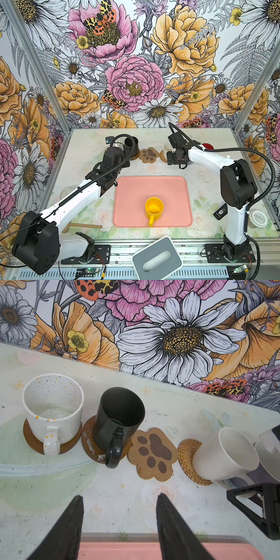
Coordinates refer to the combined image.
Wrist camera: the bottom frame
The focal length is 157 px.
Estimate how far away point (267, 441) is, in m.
0.242
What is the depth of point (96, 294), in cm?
35.8
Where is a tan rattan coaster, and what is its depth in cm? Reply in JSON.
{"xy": [188, 459], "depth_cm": 37.4}
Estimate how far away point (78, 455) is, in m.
0.311
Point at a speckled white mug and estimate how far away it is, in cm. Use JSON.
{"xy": [52, 410], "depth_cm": 32.0}
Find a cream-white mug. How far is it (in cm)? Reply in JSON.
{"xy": [224, 454], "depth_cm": 27.6}
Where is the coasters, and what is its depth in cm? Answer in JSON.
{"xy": [153, 454], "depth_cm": 35.2}
